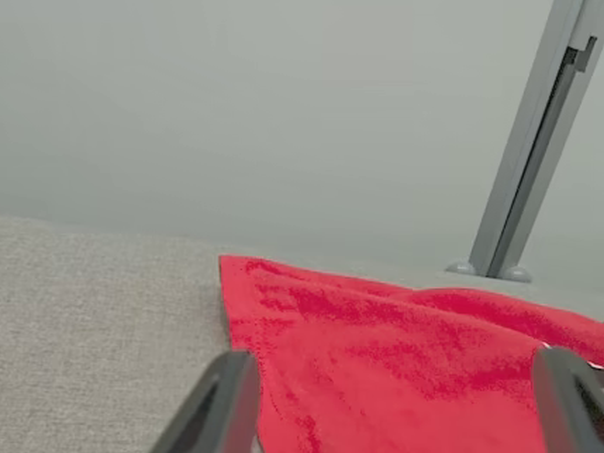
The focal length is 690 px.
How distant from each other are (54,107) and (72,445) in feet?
1.56

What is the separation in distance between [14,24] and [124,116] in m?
0.11

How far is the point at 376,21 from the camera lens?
65.3 cm

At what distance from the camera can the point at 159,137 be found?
689 mm

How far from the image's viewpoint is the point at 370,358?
1.009 ft

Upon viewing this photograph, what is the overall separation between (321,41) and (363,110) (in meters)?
0.07

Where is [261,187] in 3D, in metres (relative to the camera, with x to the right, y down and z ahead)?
(-0.038, -0.037, 0.715)

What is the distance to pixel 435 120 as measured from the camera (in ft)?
2.28

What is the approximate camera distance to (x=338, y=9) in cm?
64.8

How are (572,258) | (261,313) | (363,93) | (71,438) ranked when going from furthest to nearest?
(572,258) → (363,93) → (261,313) → (71,438)

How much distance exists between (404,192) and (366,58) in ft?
0.46

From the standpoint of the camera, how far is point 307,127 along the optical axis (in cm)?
69.1

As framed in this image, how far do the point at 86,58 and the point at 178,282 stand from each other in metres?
0.35

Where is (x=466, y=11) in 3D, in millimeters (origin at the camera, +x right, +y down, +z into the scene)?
(153, -197, 652)

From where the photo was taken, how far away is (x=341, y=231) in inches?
29.13

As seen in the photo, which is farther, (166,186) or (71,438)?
(166,186)

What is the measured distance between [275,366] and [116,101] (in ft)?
1.42

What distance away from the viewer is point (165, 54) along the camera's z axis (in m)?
0.66

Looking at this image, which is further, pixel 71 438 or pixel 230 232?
pixel 230 232

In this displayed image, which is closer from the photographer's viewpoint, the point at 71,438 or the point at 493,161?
the point at 71,438

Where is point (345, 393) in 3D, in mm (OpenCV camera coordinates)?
(18, 70, 286)

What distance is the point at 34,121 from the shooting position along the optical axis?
679mm

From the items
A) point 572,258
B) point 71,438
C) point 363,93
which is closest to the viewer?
point 71,438
